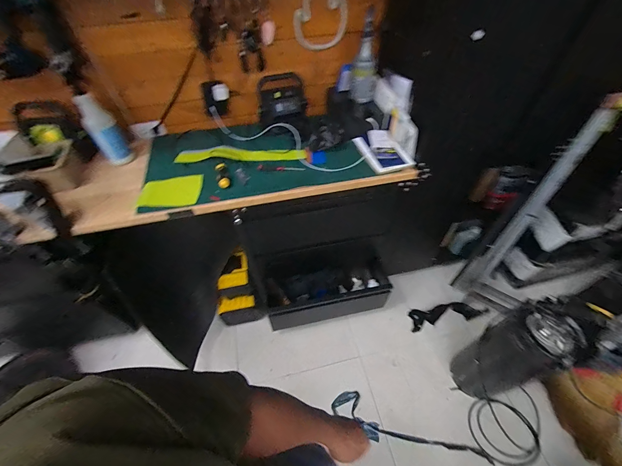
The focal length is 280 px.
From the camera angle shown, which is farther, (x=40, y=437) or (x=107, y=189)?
(x=107, y=189)

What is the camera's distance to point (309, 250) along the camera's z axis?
1342 millimetres

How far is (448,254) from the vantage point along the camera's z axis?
1654 mm

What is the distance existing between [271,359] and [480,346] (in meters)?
0.939

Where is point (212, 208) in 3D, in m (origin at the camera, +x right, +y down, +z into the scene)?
(-0.331, -0.081, 0.927)

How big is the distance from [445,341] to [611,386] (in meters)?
0.649

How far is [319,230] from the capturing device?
128.9cm

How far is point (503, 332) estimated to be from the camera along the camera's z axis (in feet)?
3.255

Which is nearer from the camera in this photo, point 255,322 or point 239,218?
point 239,218

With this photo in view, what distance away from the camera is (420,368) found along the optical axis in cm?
136.2

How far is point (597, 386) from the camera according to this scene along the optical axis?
1221mm

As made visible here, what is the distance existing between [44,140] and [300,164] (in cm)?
92.2

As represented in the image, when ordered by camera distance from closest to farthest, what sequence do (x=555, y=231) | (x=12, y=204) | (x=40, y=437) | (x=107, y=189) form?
(x=40, y=437)
(x=12, y=204)
(x=107, y=189)
(x=555, y=231)

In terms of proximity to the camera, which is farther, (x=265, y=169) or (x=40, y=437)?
(x=265, y=169)

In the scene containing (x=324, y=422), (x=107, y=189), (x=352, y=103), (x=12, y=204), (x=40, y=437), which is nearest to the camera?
(x=40, y=437)

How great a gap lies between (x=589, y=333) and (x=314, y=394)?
1.074 meters

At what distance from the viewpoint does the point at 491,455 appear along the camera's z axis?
1.134 meters

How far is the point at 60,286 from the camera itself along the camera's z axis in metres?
1.079

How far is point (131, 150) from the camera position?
104.7 centimetres

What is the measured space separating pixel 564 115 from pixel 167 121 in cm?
160.8

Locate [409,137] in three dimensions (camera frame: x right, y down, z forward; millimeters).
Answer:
(351, -341, 983)

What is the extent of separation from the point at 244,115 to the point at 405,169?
70.8 cm

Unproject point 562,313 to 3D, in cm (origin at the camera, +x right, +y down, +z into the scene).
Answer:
(84.3, 26.9, 92.7)
